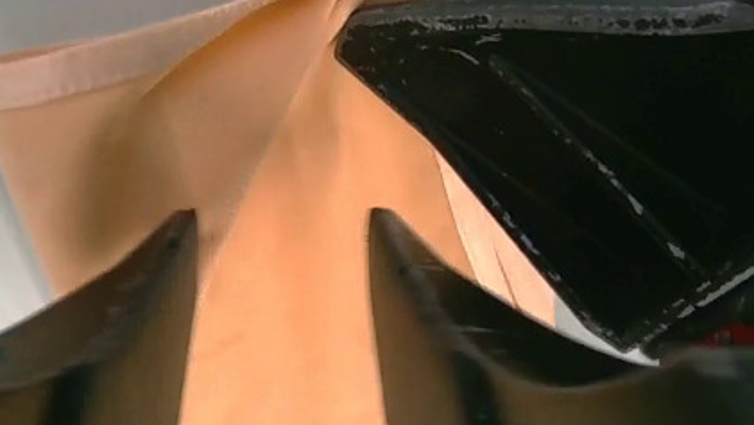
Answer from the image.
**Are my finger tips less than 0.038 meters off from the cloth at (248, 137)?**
yes

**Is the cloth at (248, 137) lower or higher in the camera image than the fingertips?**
higher

